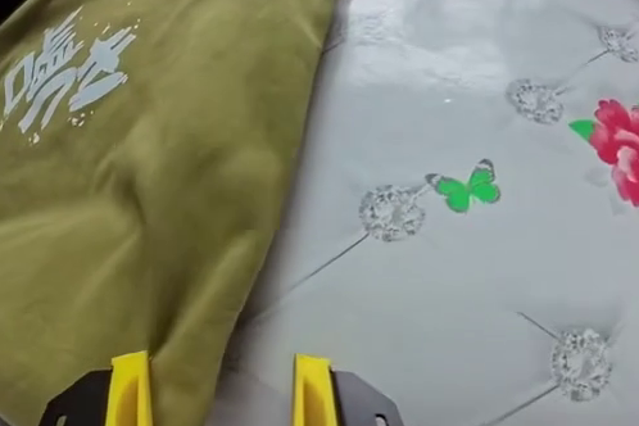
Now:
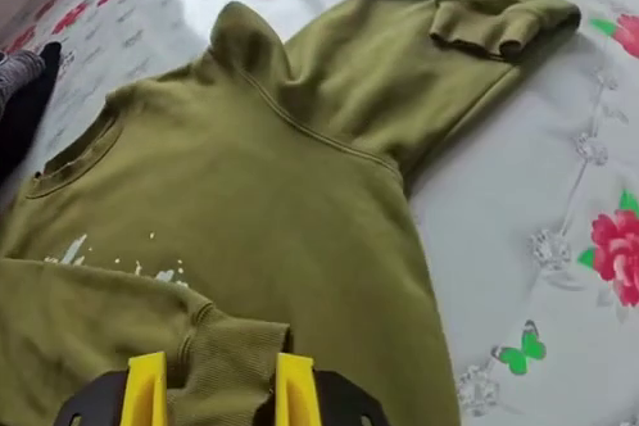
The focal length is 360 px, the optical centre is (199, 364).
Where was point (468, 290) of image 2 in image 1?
[418, 110]
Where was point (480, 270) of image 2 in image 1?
[439, 94]
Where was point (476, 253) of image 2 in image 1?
[440, 79]
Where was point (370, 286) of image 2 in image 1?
[288, 72]
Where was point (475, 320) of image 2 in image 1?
[416, 140]
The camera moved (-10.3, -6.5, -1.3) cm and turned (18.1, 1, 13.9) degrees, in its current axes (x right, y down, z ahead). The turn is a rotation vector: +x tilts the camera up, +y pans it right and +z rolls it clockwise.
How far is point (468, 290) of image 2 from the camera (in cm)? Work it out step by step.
Match in image 1: (418, 110)
Lens distortion: too large to triangulate
Depth by eye ≈ 21.7 cm
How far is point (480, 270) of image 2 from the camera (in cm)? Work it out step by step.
Match in image 1: (439, 94)
Lens distortion: too large to triangulate
Depth by eye ≈ 21.3 cm
